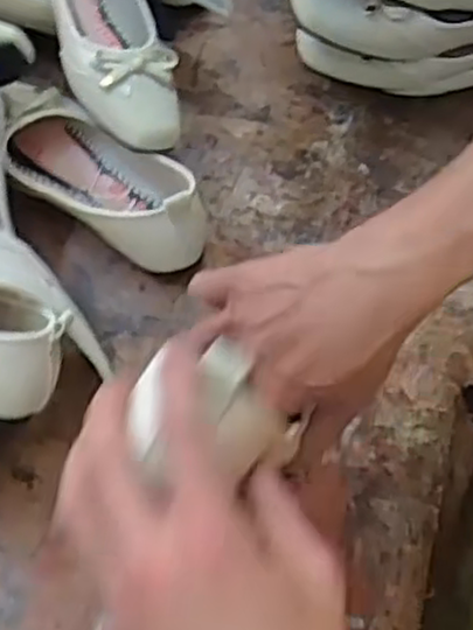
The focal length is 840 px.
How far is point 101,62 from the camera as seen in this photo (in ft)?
1.991

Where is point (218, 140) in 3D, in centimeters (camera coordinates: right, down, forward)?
(-1.5, -14.8, 70.5)

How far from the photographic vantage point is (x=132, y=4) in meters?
0.686

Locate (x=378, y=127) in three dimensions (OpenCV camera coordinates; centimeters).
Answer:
(12.1, -15.9, 71.0)

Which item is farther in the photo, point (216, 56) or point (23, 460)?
point (216, 56)

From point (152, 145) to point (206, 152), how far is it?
0.087 metres

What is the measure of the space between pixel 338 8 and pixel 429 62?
0.095m

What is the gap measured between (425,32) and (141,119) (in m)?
0.223

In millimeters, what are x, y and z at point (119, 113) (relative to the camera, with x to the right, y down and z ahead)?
(-87, -150, 613)

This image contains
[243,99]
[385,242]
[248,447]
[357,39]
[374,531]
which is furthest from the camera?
[243,99]

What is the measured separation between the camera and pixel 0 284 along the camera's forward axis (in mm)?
531

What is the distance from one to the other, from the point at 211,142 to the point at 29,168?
15.4cm

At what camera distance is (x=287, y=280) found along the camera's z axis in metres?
0.458

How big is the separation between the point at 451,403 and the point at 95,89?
33.9cm

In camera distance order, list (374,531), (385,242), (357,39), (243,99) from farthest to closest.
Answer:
(243,99), (357,39), (374,531), (385,242)

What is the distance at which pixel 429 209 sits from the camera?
0.443 m

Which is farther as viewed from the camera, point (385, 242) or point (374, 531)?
point (374, 531)

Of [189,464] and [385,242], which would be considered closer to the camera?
[189,464]

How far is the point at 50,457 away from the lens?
58.6cm

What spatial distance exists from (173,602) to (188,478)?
0.043 metres

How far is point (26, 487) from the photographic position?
57.8 cm

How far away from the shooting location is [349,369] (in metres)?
0.452

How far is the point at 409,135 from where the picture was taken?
27.68 inches
